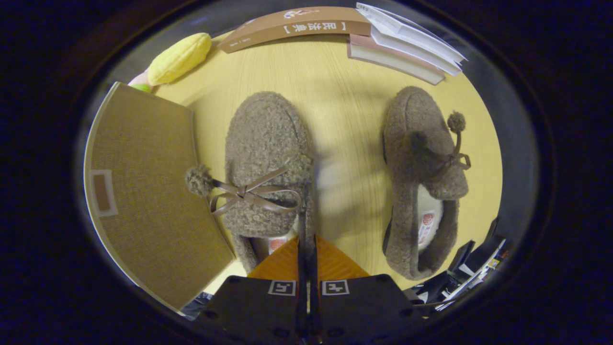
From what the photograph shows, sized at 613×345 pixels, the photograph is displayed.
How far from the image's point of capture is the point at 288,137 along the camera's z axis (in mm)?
129

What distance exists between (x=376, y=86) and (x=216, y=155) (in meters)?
0.25

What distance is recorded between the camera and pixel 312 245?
0.12 m

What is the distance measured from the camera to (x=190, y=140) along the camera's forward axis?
17.2 cm

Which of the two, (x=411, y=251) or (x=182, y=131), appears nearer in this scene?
(x=411, y=251)

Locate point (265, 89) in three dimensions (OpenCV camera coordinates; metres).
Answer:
(-0.061, -0.141, 0.178)

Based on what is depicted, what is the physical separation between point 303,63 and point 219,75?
15.0cm

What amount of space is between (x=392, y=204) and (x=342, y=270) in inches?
5.00

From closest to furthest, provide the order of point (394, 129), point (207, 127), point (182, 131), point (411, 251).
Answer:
point (411, 251), point (394, 129), point (182, 131), point (207, 127)

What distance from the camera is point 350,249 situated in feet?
0.59

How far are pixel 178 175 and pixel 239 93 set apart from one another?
0.15 metres

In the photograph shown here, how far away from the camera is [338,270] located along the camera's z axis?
8.4cm

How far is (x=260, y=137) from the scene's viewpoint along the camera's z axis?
13.1 centimetres

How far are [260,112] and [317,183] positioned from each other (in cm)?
10.7

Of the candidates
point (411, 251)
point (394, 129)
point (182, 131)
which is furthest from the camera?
point (182, 131)

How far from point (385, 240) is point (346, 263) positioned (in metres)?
0.11

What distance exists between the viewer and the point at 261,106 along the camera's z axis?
0.13m

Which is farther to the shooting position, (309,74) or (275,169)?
(309,74)

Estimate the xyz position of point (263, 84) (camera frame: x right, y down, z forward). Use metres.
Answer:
(-0.066, -0.154, 0.178)

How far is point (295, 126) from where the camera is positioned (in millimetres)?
130

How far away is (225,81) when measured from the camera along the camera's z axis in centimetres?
18.1

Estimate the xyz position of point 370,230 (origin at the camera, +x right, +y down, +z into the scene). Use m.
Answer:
(0.076, 0.074, 0.178)
